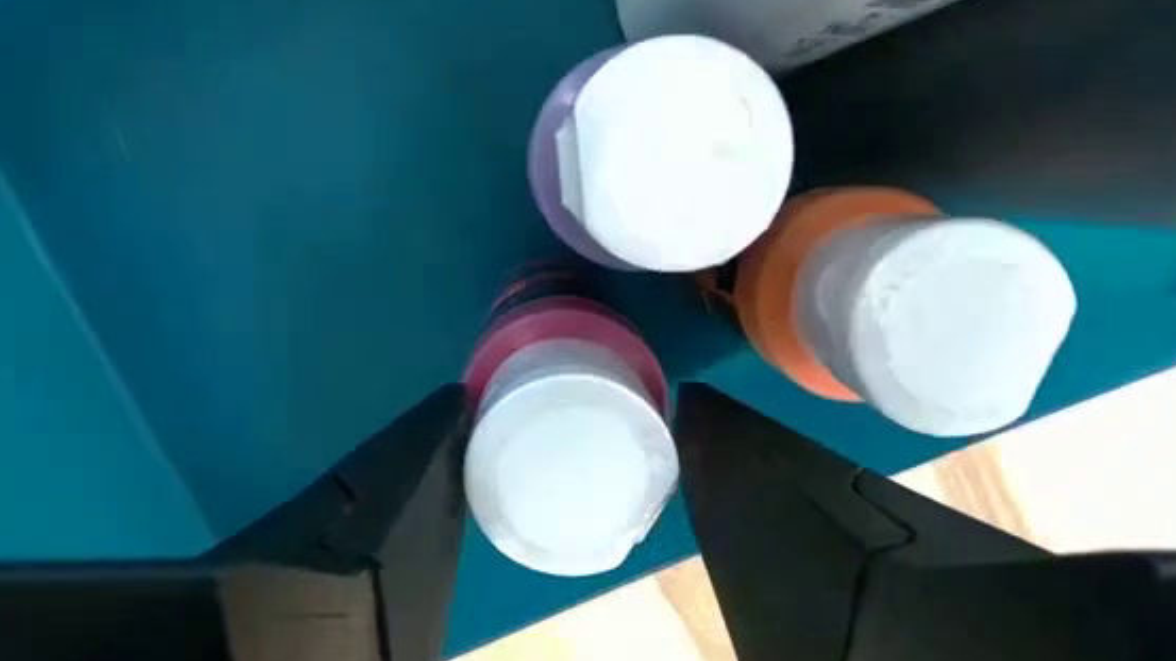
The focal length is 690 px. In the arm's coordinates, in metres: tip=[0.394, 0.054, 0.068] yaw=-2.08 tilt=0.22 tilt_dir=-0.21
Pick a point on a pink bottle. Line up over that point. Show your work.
Pink bottle: pixel (558, 339)
Where the gripper would land: (587, 419)
Offset right in the picture ≈ -0.005 m
Offset up in the picture ≈ 0.015 m
Picture right, in the arm's axes = (cos(yaw), sin(yaw)) = (cos(-2.08), sin(-2.08)) = (-0.487, -0.873)
Picture up, in the arm's axes = (-sin(yaw), cos(yaw)) = (0.873, -0.487)
Move = offset right × picture right + offset up × picture up = -0.005 × (-0.487, -0.873) + 0.015 × (0.873, -0.487) = (0.016, -0.003) m
New position = tip + move = (0.394, 0.054) + (0.016, -0.003) = (0.410, 0.051) m
Length of the move = √(0.016² + (-0.003)²) = 0.016 m
Lined up already (within 0.02 m)? 0.016 < 0.02, so yes
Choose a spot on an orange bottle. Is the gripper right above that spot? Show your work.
Orange bottle: pixel (941, 328)
Where the gripper would land: (587, 419)
Offset right in the picture ≈ 0.039 m
Offset up in the picture ≈ 0.021 m
Picture right, in the arm's axes = (cos(yaw), sin(yaw)) = (cos(-2.08), sin(-2.08)) = (-0.487, -0.873)
Picture up, in the arm's axes = (-sin(yaw), cos(yaw)) = (0.873, -0.487)
Move = offset right × picture right + offset up × picture up = 0.039 × (-0.487, -0.873) + 0.021 × (0.873, -0.487) = (-0.001, -0.044) m
New position = tip + move = (0.394, 0.054) + (-0.001, -0.044) = (0.393, 0.010) m
Length of the move = √((-0.001)² + (-0.044)²) = 0.044 m
Lined up (within 0.02 m)? 0.044 ≥ 0.02, so no
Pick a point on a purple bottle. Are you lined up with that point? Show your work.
Purple bottle: pixel (664, 145)
Where the gripper would land: (587, 419)
Offset right in the picture ≈ 0.007 m
Offset up in the picture ≈ 0.041 m
Picture right, in the arm's axes = (cos(yaw), sin(yaw)) = (cos(-2.08), sin(-2.08)) = (-0.487, -0.873)
Picture up, in the arm's axes = (-sin(yaw), cos(yaw)) = (0.873, -0.487)
Move = offset right × picture right + offset up × picture up = 0.007 × (-0.487, -0.873) + 0.041 × (0.873, -0.487) = (0.032, -0.026) m
New position = tip + move = (0.394, 0.054) + (0.032, -0.026) = (0.426, 0.028) m
Length of the move = √(0.032² + (-0.026)²) = 0.041 m
Lined up (within 0.02 m)? 0.041 ≥ 0.02, so no
